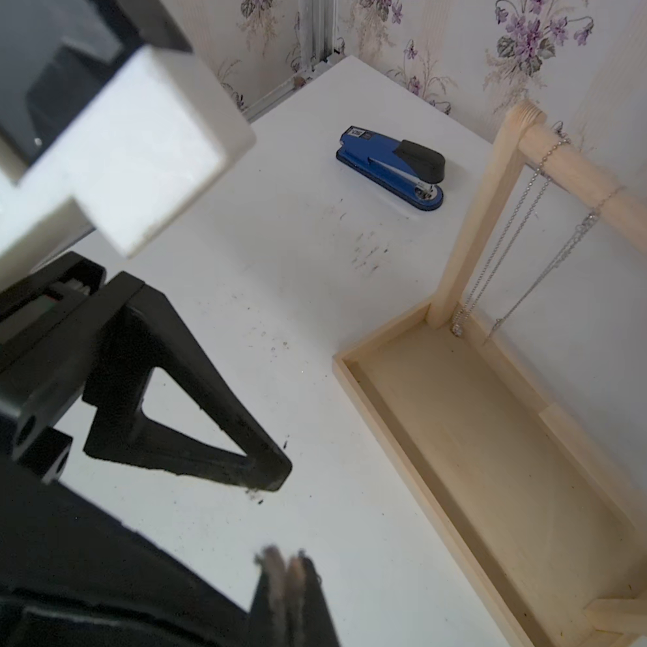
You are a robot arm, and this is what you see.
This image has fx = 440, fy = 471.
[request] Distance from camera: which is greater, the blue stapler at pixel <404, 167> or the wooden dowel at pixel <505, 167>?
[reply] Probably the blue stapler.
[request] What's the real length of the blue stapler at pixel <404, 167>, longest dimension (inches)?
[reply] Somewhere around 5.7 in.
